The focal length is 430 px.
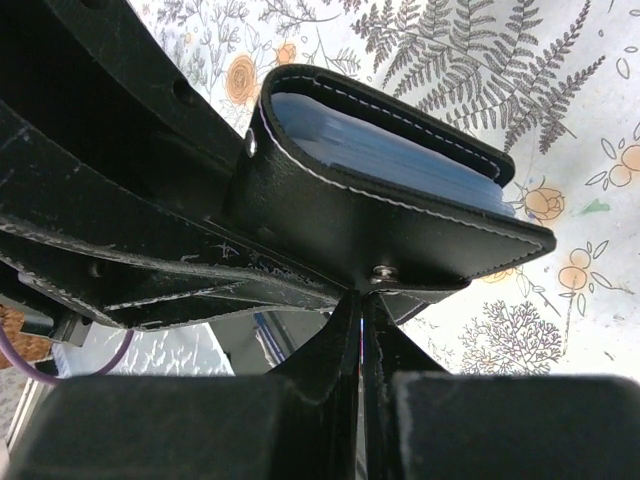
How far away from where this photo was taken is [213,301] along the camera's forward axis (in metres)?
0.16

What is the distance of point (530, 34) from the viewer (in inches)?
8.17

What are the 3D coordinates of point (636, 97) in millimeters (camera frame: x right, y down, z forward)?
(140, -63, 177)

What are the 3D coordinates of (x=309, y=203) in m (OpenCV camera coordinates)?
(-0.002, -0.009, 0.102)

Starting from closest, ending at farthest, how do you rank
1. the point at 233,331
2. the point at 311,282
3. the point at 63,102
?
the point at 63,102 < the point at 311,282 < the point at 233,331

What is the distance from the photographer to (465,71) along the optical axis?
0.762 ft

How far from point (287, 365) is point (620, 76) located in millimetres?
198

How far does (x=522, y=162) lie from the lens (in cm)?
21.2

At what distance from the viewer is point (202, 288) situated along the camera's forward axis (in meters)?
0.14

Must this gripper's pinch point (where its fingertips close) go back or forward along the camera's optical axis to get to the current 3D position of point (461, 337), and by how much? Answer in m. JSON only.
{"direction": "forward", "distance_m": 0.089}

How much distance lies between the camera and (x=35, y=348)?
67.6cm

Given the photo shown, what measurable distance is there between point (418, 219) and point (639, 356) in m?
0.16

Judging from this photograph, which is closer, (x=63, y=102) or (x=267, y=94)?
(x=267, y=94)

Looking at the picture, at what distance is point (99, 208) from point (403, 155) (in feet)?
0.23

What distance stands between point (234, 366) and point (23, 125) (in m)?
0.32

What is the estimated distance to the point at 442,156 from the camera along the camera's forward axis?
10.7cm

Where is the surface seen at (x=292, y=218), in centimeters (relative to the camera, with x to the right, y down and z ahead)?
(-0.7, -0.5, 11.2)

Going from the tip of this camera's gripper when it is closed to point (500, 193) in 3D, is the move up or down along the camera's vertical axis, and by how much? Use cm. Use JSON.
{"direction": "up", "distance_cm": 3.2}

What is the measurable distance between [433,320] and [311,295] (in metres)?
0.13

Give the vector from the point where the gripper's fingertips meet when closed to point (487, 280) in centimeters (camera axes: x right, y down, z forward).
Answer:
(7.7, 0.2, 7.9)

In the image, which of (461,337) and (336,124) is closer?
(336,124)

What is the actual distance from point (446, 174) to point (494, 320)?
149 millimetres

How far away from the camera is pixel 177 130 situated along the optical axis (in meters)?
0.12

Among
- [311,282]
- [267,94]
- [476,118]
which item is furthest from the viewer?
[476,118]

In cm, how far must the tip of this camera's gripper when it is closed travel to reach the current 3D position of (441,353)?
12.3

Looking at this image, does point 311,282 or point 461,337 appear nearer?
point 311,282

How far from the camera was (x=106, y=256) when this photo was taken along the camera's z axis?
0.350 ft
